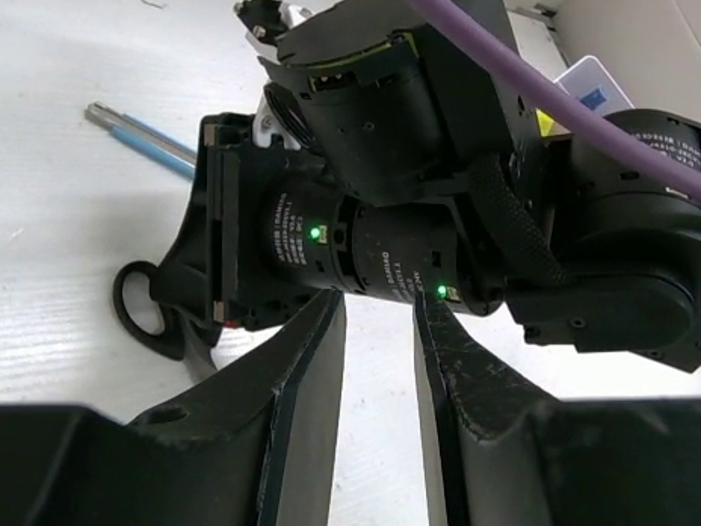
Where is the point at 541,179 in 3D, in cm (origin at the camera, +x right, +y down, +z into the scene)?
(6.6, -2.9, 19.7)

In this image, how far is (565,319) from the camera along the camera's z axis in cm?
18.3

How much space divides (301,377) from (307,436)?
12 millimetres

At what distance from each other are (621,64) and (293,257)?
740 millimetres

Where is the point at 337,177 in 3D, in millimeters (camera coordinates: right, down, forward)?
(-4, -29, 202)

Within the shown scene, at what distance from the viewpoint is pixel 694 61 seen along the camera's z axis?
0.722 metres

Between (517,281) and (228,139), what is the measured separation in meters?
0.140

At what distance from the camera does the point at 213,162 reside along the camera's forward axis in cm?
26.2

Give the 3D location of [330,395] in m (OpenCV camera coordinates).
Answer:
(-0.004, 0.028, 0.127)

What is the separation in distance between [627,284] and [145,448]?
156mm

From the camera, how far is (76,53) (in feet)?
1.287

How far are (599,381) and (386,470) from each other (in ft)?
0.866

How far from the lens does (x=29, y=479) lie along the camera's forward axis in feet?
0.111

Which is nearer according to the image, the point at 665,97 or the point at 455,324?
the point at 455,324

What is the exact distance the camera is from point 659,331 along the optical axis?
0.176 metres

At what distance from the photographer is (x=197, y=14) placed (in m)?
0.463

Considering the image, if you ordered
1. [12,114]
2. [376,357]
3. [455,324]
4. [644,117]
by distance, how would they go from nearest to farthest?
[455,324]
[644,117]
[12,114]
[376,357]

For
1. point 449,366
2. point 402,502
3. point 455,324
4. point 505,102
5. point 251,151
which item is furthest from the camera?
point 402,502

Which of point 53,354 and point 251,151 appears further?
point 53,354

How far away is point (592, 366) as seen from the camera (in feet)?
1.794

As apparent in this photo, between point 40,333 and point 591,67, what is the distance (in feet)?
1.572

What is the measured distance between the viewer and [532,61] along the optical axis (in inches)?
29.40

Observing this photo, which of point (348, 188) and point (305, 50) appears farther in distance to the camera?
point (348, 188)
